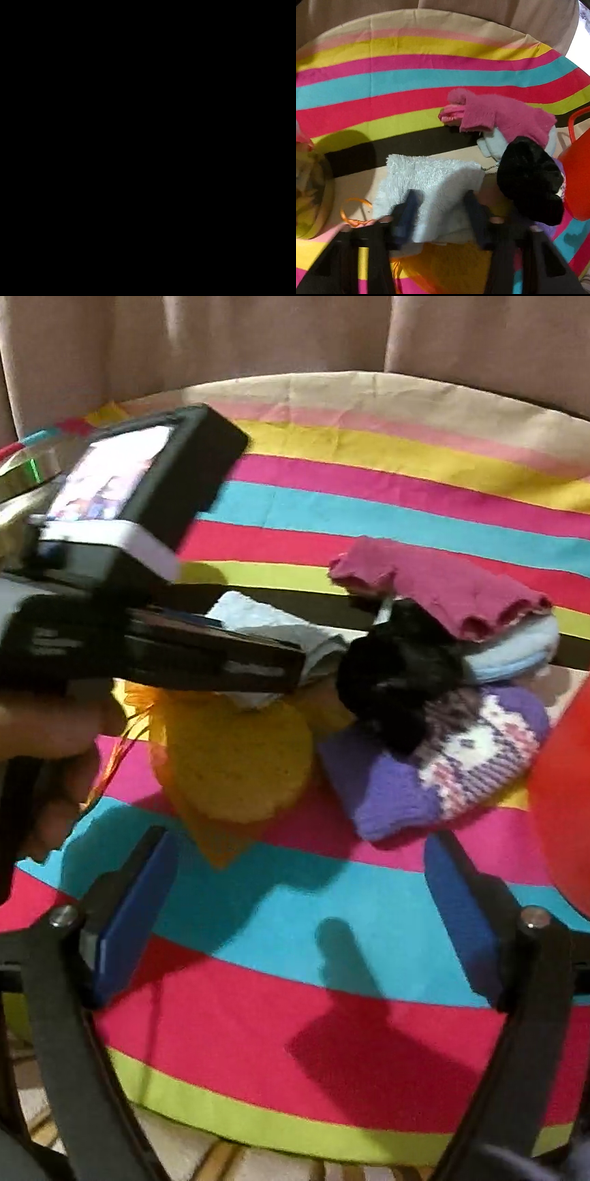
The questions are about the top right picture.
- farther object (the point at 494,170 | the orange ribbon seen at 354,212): The point at 494,170.
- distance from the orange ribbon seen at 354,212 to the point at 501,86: 38.4 centimetres.
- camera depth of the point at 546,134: 12.7 centimetres.
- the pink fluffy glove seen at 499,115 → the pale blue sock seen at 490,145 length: 3.6 centimetres.
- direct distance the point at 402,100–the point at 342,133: 11.9 centimetres.
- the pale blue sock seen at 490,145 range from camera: 15.6 centimetres.
